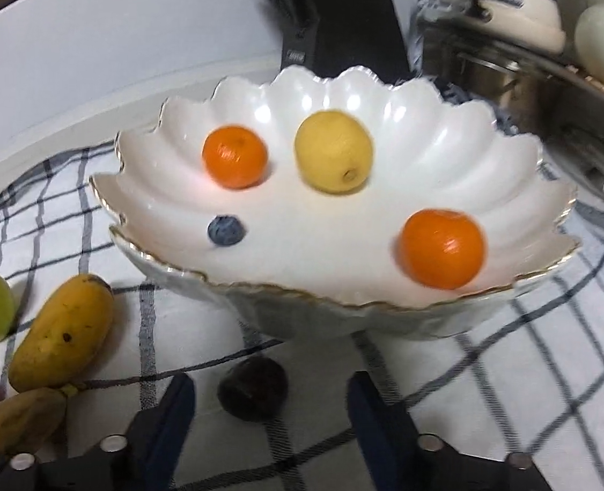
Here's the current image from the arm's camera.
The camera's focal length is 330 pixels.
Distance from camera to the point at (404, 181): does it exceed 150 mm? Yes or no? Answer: Yes.
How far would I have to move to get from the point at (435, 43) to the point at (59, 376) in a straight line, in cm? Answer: Around 56.3 cm.
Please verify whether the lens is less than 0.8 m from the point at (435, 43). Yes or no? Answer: Yes.
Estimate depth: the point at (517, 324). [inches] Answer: The depth is 6.3 in.
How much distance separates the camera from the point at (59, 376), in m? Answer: Maybe 0.115 m.
